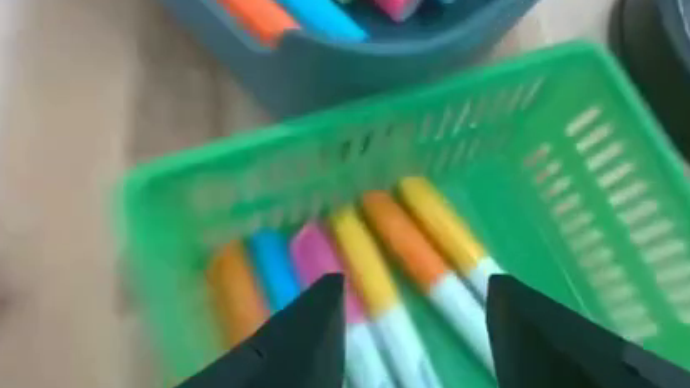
measured depth of the green basket located at [630, 180]: 17cm.
viewer distance to the point at [625, 322]: 18cm.
depth to the point at [332, 75]: 14cm.
the point at [240, 245] depth estimate: 17cm.
depth to the point at [375, 320]: 17cm.
